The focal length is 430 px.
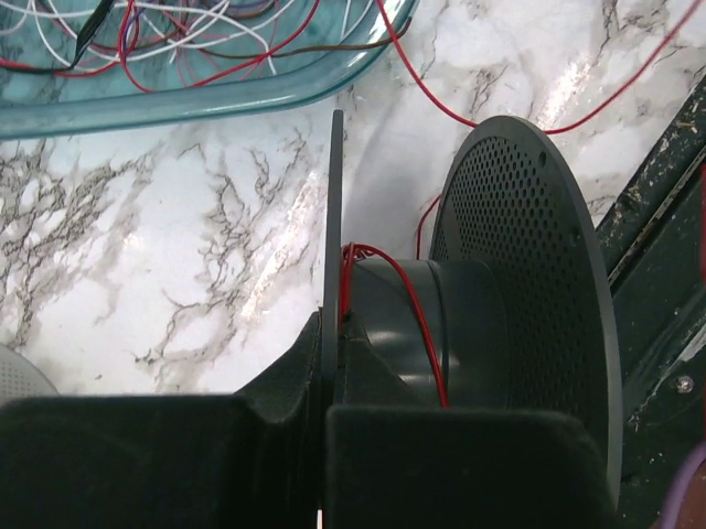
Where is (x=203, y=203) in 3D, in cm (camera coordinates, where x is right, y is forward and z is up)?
(-10.2, 28.8, 4.4)

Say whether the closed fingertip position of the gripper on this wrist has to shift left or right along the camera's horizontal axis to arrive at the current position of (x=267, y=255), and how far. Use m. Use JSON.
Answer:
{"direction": "left", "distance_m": 0.053}

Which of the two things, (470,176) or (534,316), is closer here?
(534,316)

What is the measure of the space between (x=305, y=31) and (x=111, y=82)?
0.128 meters

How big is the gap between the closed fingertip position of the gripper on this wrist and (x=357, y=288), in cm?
2.4

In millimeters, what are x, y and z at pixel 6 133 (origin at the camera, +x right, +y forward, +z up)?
(-166, 203, 65)

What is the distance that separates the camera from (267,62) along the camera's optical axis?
26.6 cm

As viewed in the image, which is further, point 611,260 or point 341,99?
point 611,260

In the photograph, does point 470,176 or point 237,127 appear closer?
point 470,176

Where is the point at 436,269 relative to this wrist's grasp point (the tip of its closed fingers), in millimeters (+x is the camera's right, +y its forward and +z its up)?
(39, 28, 19)

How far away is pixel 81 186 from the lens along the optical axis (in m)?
0.289

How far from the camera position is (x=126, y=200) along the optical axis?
28.9cm

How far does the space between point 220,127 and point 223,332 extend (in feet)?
0.454

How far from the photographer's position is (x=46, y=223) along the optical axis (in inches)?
11.59

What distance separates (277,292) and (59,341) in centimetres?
16.5

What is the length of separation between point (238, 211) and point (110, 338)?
13.3 centimetres

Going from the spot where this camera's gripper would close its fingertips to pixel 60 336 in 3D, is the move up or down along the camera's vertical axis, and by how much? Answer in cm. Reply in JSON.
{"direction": "down", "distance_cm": 3.0}

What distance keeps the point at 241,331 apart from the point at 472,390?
19.2 centimetres

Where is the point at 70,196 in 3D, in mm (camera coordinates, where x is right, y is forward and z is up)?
(-194, 291, 50)

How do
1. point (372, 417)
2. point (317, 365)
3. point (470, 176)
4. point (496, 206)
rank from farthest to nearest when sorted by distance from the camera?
point (470, 176) → point (496, 206) → point (317, 365) → point (372, 417)

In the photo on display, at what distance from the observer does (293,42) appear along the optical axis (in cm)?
26.5

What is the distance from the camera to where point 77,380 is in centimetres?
31.4

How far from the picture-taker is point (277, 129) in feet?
0.911

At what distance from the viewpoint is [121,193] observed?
0.948ft

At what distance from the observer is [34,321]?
307 mm

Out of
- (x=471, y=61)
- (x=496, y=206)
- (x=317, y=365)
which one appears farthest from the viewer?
(x=471, y=61)

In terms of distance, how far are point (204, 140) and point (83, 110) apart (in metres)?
0.087
